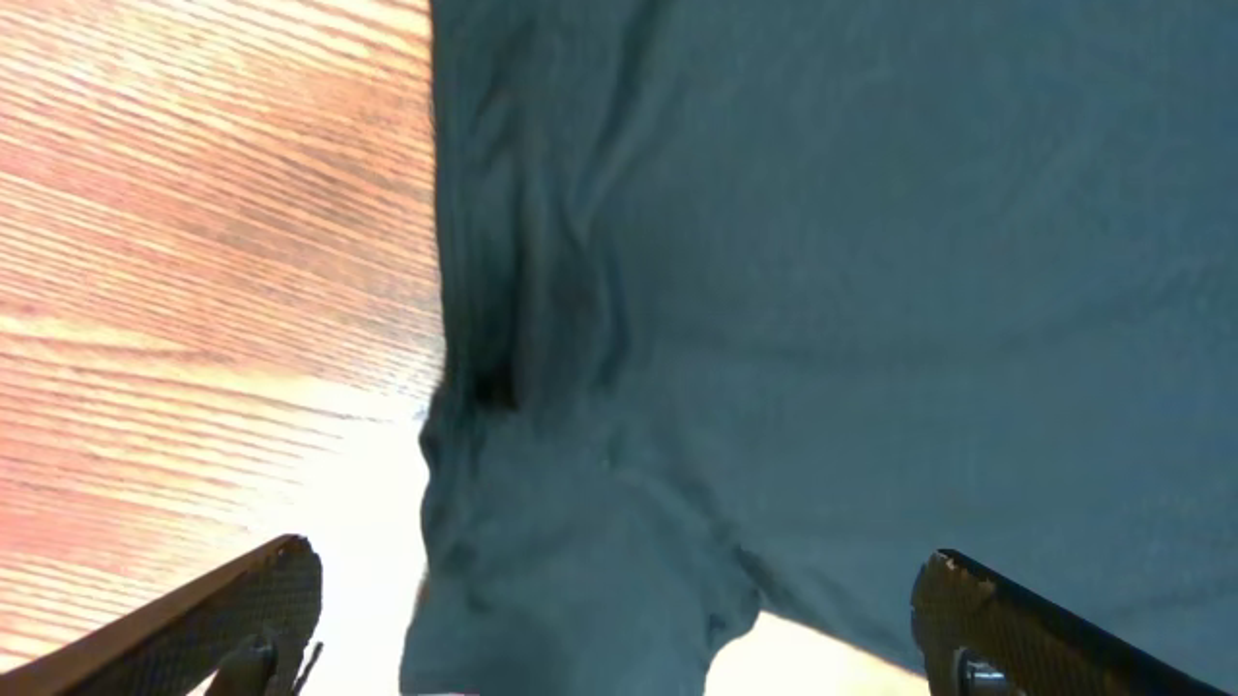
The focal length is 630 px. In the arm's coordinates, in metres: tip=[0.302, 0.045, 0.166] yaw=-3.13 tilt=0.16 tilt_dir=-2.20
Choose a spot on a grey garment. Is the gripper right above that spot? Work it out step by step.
Grey garment: pixel (840, 225)
Where the gripper would land: (579, 295)
Offset right in the image ≈ 0.106 m
Offset up in the image ≈ 0.029 m
Image right, in the arm's axes = (cos(yaw), sin(yaw)) = (cos(-3.13), sin(-3.13)) = (-1.000, -0.012)
Image up, in the arm's axes = (-sin(yaw), cos(yaw)) = (0.012, -1.000)
Move = offset right · image right + offset up · image up = 0.106 · (-1.000, -0.012) + 0.029 · (0.012, -1.000) = (-0.106, -0.030) m
New position = tip + move = (0.302, 0.045) + (-0.106, -0.030) = (0.196, 0.015) m
Distance to move = √((-0.106)² + (-0.030)²) = 0.110 m
Lined up (within 0.02 m)? 0.110 ≥ 0.02, so no
